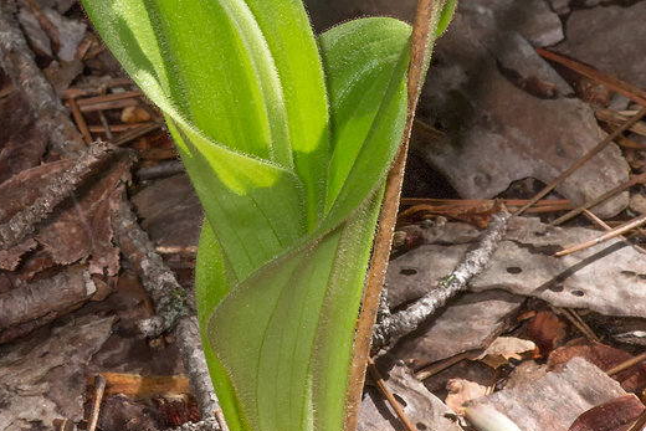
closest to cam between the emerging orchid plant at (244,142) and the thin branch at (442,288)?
The emerging orchid plant.
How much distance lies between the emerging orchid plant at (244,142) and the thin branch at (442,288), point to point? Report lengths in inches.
About 3 in.
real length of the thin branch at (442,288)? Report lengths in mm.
About 31 mm.
